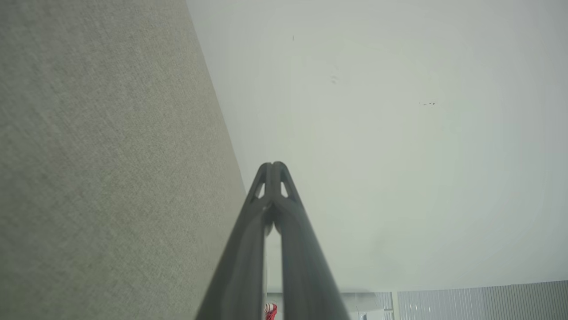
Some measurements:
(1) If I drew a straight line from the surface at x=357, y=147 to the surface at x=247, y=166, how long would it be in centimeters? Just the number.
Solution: 36.0
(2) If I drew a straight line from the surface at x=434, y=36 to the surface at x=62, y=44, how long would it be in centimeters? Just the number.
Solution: 65.9
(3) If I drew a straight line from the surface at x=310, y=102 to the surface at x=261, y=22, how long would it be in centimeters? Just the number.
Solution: 23.2
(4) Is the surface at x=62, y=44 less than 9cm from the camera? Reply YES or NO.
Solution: NO
